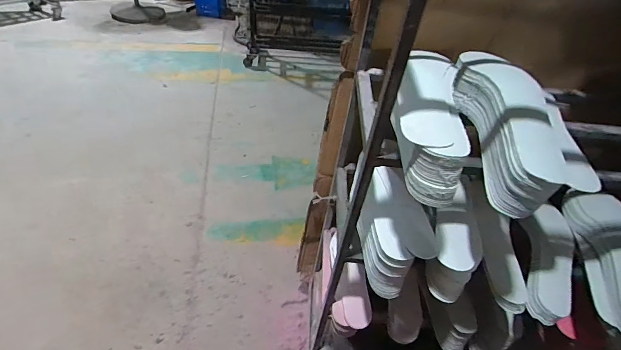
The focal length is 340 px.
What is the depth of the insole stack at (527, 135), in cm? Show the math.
Edges: (469, 51), (527, 216)
Actual size ≈ 22.4 cm
Apparent size = √((527 − 469)² + (216 − 51)²) = 175 px
Distance from the camera = focal length × actual size / apparent size = 340 × 22.4 / 175 = 43.5 cm
